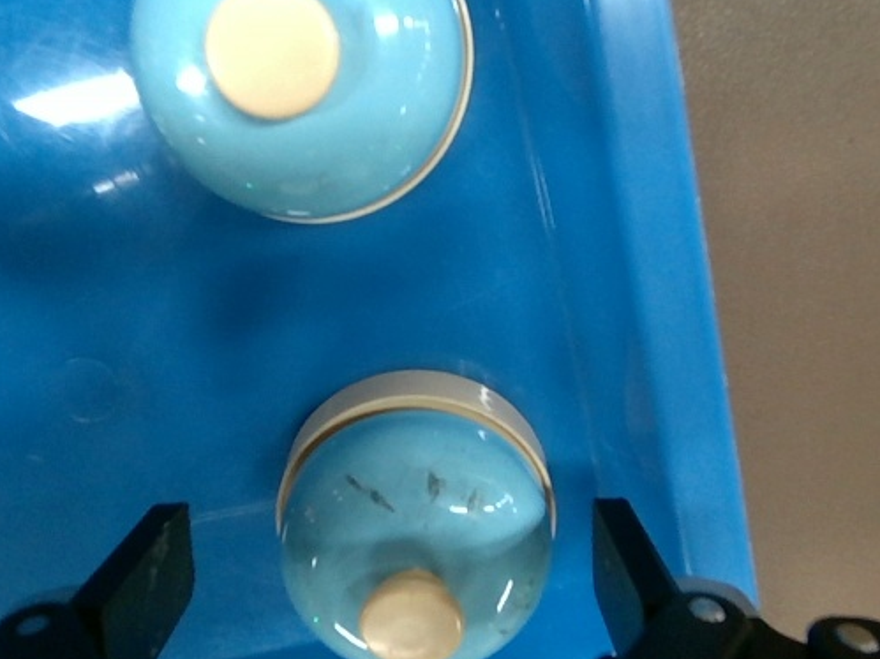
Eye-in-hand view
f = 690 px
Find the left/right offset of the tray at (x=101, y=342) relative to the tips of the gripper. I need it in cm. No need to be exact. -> 7 cm to the left
